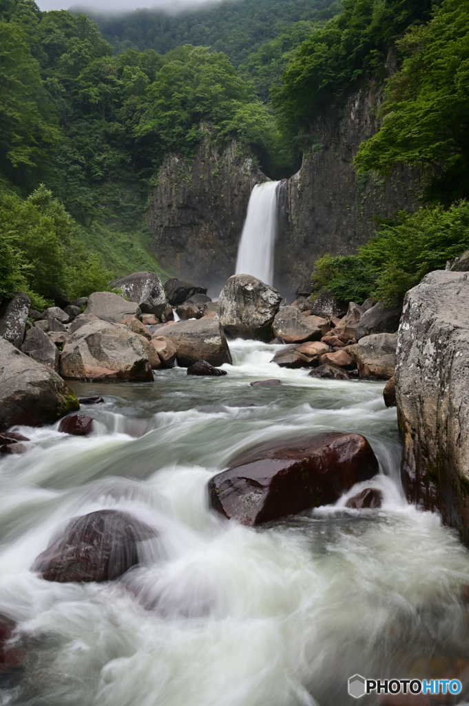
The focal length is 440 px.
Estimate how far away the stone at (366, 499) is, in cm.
416.8
